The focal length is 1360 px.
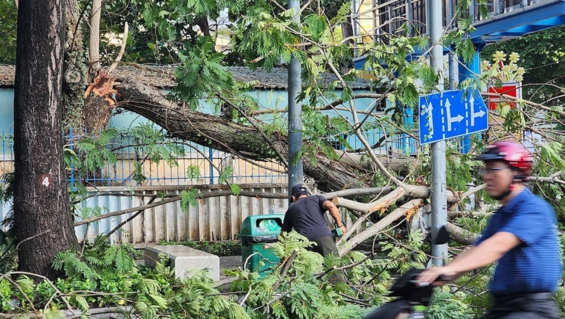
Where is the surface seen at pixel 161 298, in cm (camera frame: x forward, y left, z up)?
(1108, 99, -114)

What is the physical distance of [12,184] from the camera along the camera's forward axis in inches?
634

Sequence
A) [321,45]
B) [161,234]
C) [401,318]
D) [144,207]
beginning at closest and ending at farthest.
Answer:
[401,318]
[321,45]
[144,207]
[161,234]

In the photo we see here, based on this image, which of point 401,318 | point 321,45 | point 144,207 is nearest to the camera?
point 401,318

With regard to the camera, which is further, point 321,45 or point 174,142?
point 174,142

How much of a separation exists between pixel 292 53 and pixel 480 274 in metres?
4.26

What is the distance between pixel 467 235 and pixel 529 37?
32.6 metres

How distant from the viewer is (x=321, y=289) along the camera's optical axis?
1191 cm

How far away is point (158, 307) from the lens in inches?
437

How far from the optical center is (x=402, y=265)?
43.1 feet

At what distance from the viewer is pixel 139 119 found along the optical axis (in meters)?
34.2

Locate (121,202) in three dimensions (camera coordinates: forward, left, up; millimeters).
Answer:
(26891, 3195, -851)

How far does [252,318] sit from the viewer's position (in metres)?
11.4

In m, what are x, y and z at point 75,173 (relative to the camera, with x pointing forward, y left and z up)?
(20.14, 3.08, -0.20)

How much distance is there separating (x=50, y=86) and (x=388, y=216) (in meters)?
4.71

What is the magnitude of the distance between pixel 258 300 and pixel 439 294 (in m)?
1.52

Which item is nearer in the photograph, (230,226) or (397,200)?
(397,200)

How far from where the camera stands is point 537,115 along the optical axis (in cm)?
1817

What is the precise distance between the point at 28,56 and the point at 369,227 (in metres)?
4.78

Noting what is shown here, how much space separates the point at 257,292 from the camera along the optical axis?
1145 cm

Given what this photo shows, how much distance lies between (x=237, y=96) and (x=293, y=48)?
4734 millimetres

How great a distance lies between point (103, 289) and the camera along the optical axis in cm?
1494

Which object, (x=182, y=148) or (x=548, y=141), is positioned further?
(x=182, y=148)
